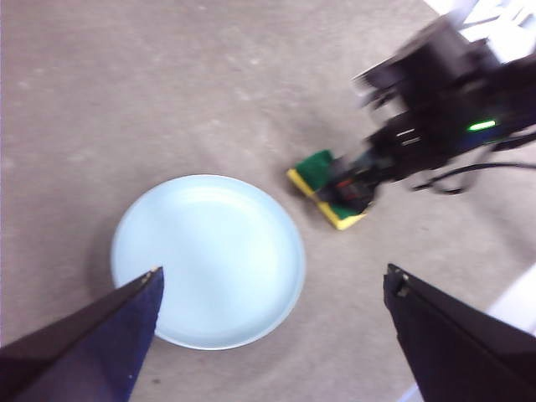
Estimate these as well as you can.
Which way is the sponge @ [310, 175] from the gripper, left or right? It's right for the sponge @ [310, 175].
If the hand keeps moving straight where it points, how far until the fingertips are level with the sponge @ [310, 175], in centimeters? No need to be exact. Estimated 37 cm.
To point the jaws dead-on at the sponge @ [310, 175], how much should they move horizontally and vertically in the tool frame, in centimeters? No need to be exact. Move the gripper 5 cm to the right and 7 cm down.
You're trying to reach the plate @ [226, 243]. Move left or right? Confirmed: left.
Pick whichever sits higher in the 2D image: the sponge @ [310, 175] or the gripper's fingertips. The sponge @ [310, 175] is higher in the 2D image.
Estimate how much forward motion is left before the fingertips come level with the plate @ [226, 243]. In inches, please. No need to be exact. 11 in more.
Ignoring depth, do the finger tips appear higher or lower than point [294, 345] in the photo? In the photo, the finger tips appear higher than point [294, 345].
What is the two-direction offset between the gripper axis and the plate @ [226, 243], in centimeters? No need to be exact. The in-plane displacement from the gripper axis to the plate @ [226, 243] amounts to 6 cm to the left and 13 cm down.
